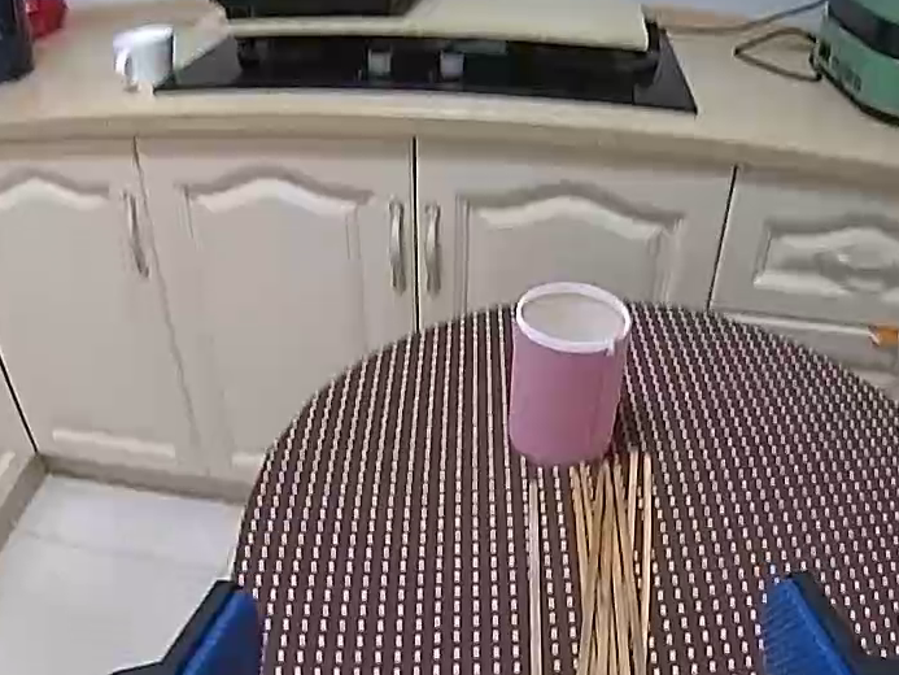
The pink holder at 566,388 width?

0.080 metres

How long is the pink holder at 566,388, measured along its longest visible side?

0.137 metres

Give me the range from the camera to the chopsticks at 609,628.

0.473 metres

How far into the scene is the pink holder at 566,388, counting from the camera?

0.553 metres

